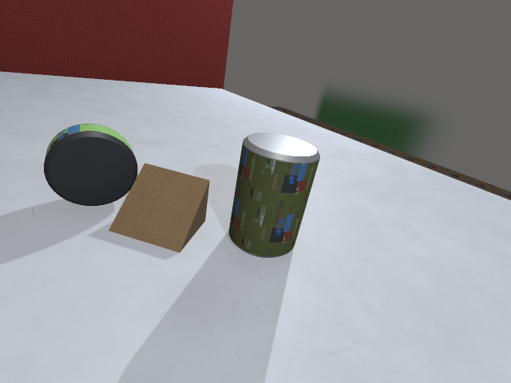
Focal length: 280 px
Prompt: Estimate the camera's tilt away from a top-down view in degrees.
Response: 64°

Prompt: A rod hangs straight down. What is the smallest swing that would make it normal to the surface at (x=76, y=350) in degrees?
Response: 0°

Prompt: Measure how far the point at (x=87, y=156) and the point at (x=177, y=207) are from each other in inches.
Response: 4.0 inches

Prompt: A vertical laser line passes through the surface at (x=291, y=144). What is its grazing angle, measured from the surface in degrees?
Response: 90°

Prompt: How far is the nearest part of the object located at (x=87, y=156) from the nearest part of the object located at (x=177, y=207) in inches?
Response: 0.3 inches

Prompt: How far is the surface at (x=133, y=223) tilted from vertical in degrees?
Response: 50°

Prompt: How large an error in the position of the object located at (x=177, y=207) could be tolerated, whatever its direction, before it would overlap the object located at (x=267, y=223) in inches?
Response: 1.2 inches

